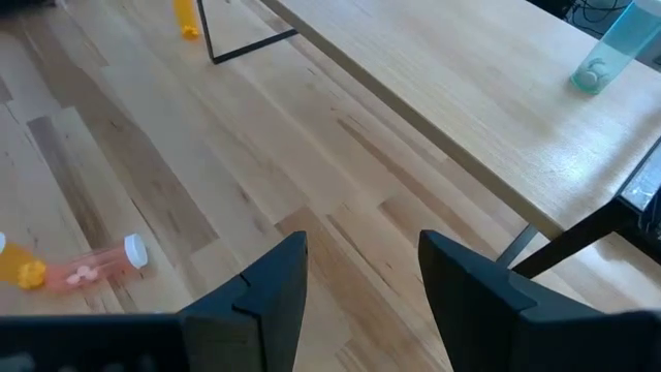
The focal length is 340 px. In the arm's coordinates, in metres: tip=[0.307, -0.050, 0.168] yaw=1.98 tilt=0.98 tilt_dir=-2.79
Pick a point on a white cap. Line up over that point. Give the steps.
White cap: at (134, 244)
Going straight down, the gripper lands at: (333, 346)
Offset right in the picture: about -0.157 m
Offset up in the picture: about 0.064 m
Picture right, in the arm's axes = (cos(yaw), sin(yaw)) = (cos(1.98), sin(1.98)) = (-0.398, 0.917)
Picture up, in the arm's axes = (-sin(yaw), cos(yaw)) = (-0.917, -0.398)
Move = offset right * picture right + offset up * picture up = -0.157 * (-0.398, 0.917) + 0.064 * (-0.917, -0.398) = (0.004, -0.169) m
Target = tip + move = (0.307, -0.050) + (0.004, -0.169) = (0.311, -0.219) m
Length of the move = sqrt(0.004^2 + (-0.169)^2) = 0.169 m
Lined up before moving (within 0.02 m)? 0.169 >= 0.02, so no
